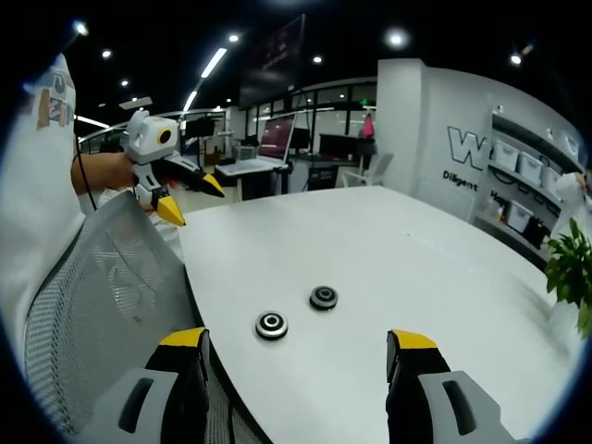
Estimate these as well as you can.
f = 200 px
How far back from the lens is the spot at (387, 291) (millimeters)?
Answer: 325
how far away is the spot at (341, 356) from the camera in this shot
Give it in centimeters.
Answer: 21.1
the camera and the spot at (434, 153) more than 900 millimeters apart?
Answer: yep
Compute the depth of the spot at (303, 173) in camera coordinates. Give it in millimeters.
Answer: 2234
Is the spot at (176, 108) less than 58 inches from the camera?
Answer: nope
